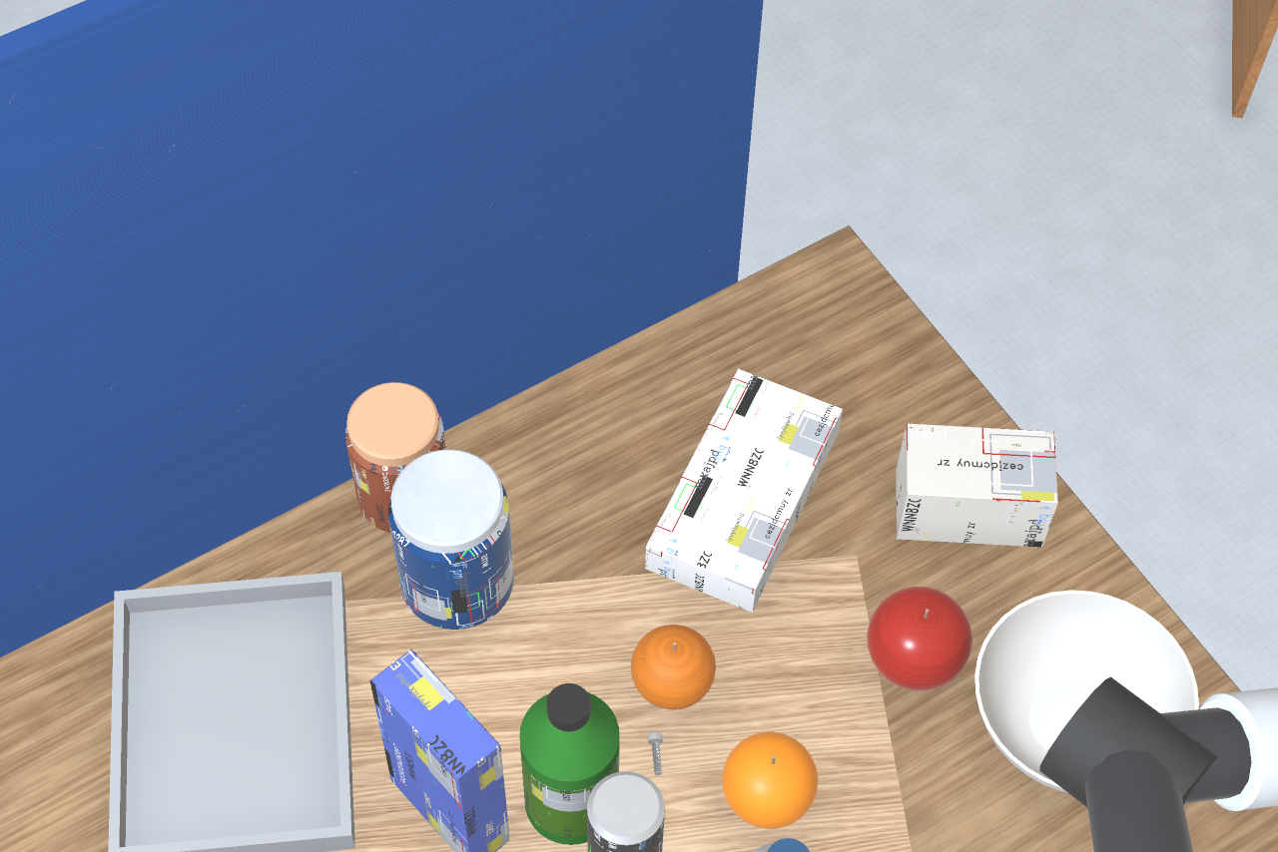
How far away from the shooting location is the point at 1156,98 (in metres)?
2.890

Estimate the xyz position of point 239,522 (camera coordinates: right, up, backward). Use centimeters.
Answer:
(-37.7, -9.1, -204.0)

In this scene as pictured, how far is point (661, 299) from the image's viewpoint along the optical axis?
7.103ft

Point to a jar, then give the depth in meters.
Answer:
(388,442), 1.637 meters

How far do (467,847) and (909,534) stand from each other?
0.440 metres

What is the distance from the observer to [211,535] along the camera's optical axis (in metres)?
2.030

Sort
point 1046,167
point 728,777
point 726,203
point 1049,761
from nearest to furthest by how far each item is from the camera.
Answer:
point 1049,761, point 728,777, point 726,203, point 1046,167

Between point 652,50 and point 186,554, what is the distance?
25.56 inches

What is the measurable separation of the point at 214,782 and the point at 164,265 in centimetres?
40.3

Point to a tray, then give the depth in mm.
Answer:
[232,717], 1641 mm

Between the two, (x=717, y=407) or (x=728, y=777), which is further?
(x=717, y=407)

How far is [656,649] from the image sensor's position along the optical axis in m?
1.616

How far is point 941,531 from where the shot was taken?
5.642ft

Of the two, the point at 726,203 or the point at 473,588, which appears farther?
the point at 726,203

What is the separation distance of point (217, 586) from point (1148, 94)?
66.19 inches

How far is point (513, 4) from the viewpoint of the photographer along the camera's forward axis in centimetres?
168.7

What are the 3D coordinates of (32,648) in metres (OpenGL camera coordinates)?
(-0.469, -0.173, -1.673)

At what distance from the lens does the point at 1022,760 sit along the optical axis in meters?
1.614

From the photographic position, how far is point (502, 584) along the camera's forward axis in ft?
5.450
